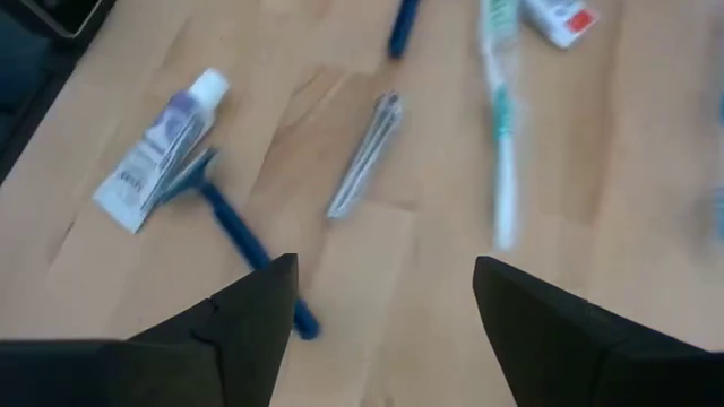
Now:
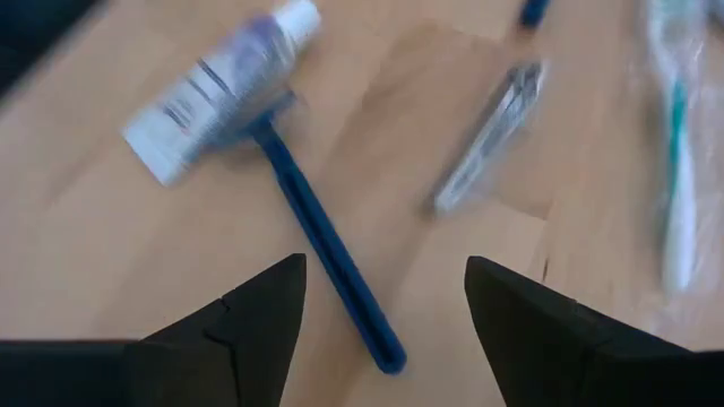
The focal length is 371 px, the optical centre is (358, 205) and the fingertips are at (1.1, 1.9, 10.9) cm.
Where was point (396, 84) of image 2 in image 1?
[297, 121]
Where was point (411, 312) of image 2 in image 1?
[323, 296]
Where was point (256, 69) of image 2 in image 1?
[184, 134]
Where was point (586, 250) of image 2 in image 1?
[443, 231]
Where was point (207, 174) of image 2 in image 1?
[161, 219]
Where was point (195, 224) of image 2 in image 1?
[159, 258]
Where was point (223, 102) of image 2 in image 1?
[164, 163]
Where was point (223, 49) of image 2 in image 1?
[157, 123]
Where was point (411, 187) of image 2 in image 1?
[316, 201]
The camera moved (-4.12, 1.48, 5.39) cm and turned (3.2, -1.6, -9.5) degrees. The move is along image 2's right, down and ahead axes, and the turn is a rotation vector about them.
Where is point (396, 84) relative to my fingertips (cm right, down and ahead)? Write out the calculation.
In image 1: (297, 121)
Lens distortion: small
Corrected for the turn = (297, 121) rotated by (-3.2, 1.6, 9.5) degrees = (321, 135)
Shift in x = 321 - 396 = -75 px
Pixels from centre = 321 - 358 = -37 px
Depth = (focal length * move right - pixels from centre * move ahead) / shift = (371 * (-4.12) - (-37) * 5.39) / (-75) = (-1528.52 - (-199.43)) / (-75) = -1329.09 / (-75) = 17.7 cm
Right of the camera = (x - centre x) * depth / focal length = (396 - 358) * 17.7 / 371 = 1.8 cm
Down from the camera = (y - centre y) * depth / focal length = (84 - 205) * 17.7 / 371 = -5.8 cm
Offset = (right, down, depth) - fingertips = (1.8, -5.8, 17.7) - (1.1, 1.9, 10.9) = (0.7, -7.7, 6.8) cm
Between the fingers? no
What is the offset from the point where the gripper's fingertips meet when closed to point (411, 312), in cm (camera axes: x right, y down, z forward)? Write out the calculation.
In image 1: (323, 296)
Lens distortion: small
Corrected for the turn = (323, 296) rotated by (-3.2, 1.6, 9.5) degrees = (317, 312)
Shift in x = 317 - 411 = -94 px
Pixels from centre = 317 - 358 = -41 px
Depth = (focal length * move right - pixels from centre * move ahead) / shift = (371 * (-4.12) - (-41) * 5.39) / (-94) = (-1528.52 - (-220.99)) / (-94) = -1307.53 / (-94) = 13.9 cm
Right of the camera = (x - centre x) * depth / focal length = (411 - 358) * 13.9 / 371 = 2.0 cm
Down from the camera = (y - centre y) * depth / focal length = (312 - 205) * 13.9 / 371 = 4.0 cm
Offset = (right, down, depth) - fingertips = (2.0, 4.0, 13.9) - (1.1, 1.9, 10.9) = (0.9, 2.1, 3.0) cm
Between the fingers? no
